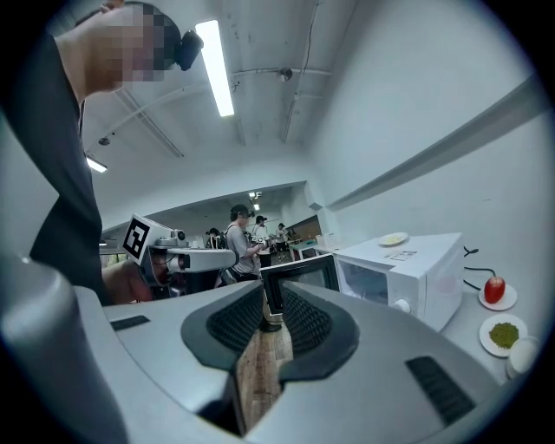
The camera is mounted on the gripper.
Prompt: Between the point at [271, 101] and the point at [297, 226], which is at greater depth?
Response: The point at [297, 226].

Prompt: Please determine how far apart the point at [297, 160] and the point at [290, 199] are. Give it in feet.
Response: 7.2 feet.

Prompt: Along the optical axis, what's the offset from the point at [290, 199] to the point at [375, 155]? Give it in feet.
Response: -12.5 feet.

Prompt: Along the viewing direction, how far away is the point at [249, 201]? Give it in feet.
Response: 16.4 feet.

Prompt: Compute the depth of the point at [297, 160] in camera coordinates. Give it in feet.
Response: 9.3 feet.

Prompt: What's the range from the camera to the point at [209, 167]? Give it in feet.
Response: 8.6 feet.

